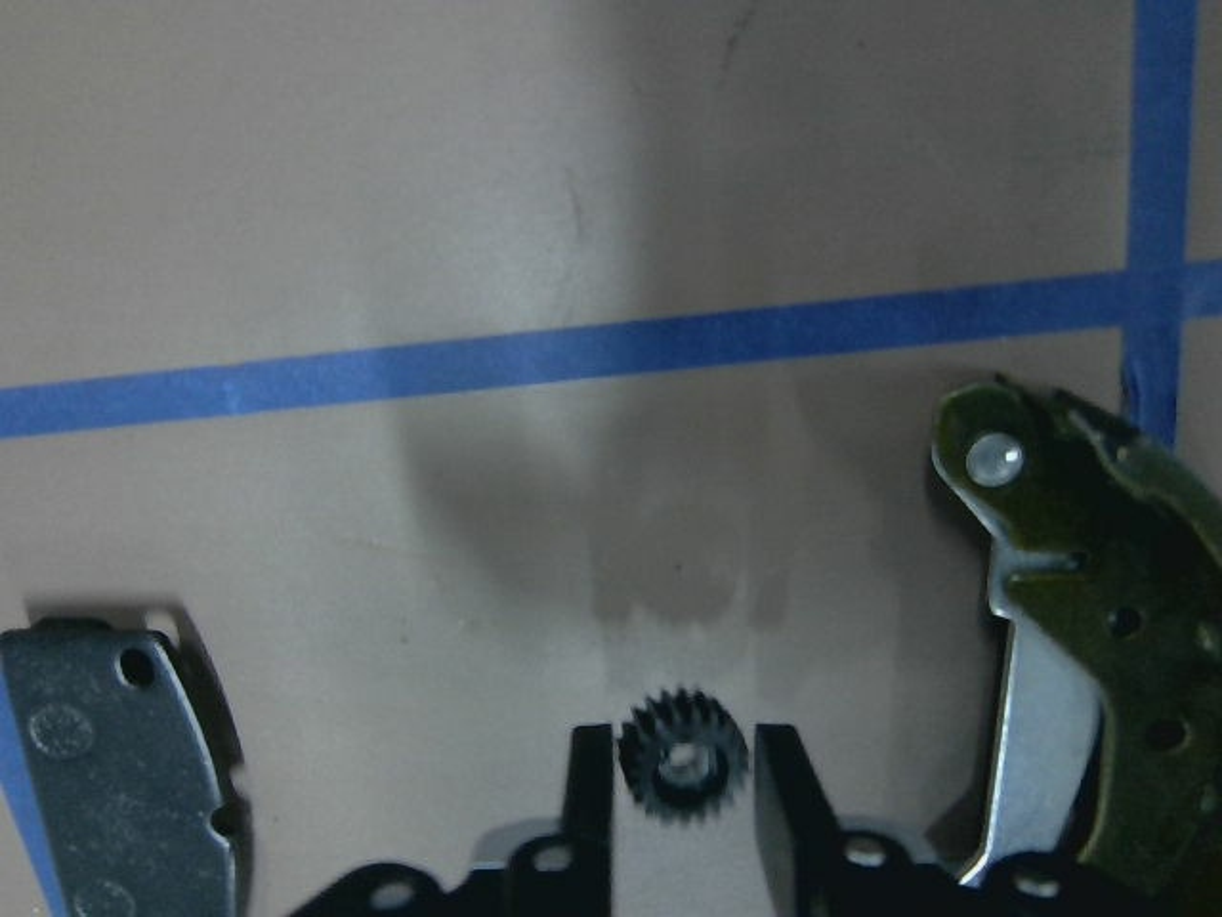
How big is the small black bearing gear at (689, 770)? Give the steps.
Actual size ≈ 2.2 cm
Edge pixels: (658, 698), (707, 812)
Size in the image = √((707 − 658)² + (812 − 698)²) = 124 px
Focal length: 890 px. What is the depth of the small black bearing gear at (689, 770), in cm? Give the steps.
Depth = focal length × actual size ÷ size in the image = 890 × 2.2 ÷ 124 = 15.8 cm
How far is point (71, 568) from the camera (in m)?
0.18
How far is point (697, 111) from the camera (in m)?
0.15
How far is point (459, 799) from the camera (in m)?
0.20
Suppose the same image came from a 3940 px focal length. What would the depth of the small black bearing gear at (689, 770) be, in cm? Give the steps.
Depth = focal length × actual size ÷ size in the image = 3940 × 2.2 ÷ 124 = 69.9 cm
